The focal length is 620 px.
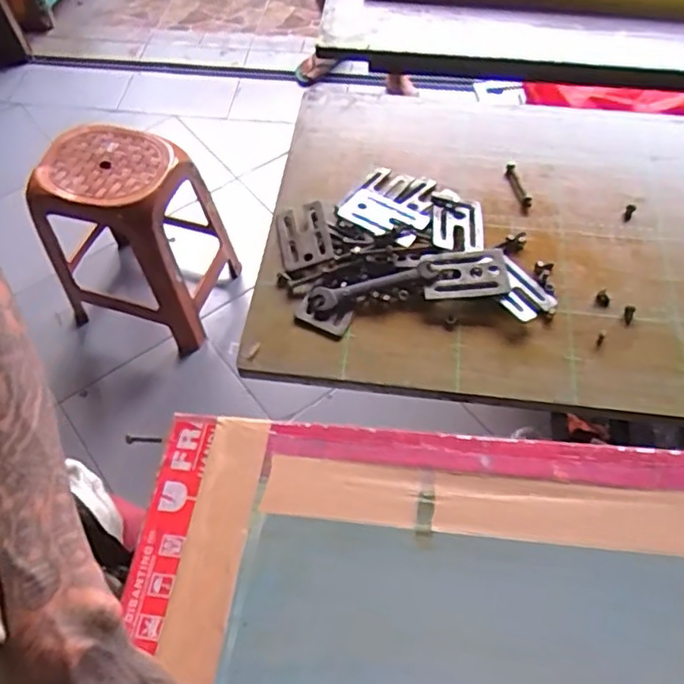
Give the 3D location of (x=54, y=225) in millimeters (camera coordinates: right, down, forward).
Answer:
(-674, -273, 1457)

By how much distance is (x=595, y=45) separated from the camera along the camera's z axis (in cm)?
84.9

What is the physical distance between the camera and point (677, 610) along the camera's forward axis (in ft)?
1.362

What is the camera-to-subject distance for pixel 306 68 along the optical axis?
81.18 inches

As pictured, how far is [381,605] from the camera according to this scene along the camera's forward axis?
44.1 cm

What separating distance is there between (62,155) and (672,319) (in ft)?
4.185

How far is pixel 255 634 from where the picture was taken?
17.53 inches

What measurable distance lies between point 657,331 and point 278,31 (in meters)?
2.053

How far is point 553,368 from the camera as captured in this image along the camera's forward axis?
1.777ft

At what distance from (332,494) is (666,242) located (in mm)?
410

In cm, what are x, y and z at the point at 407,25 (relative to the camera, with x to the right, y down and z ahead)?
(9.1, -43.4, 85.5)

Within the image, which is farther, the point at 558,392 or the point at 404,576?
the point at 558,392

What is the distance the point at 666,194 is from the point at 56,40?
7.620 feet

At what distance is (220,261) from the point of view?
170.5 cm

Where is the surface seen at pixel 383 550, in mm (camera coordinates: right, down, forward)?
(31, 154, 458)

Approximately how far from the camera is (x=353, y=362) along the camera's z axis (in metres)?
0.560

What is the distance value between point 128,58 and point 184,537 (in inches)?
83.49

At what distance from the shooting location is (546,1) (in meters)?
0.922

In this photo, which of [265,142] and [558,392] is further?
[265,142]

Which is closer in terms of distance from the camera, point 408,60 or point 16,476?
point 16,476

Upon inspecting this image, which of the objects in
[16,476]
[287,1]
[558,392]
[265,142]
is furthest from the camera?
[287,1]

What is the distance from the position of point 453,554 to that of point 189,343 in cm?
122.0

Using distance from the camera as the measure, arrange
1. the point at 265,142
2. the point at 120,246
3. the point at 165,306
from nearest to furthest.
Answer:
the point at 165,306, the point at 120,246, the point at 265,142
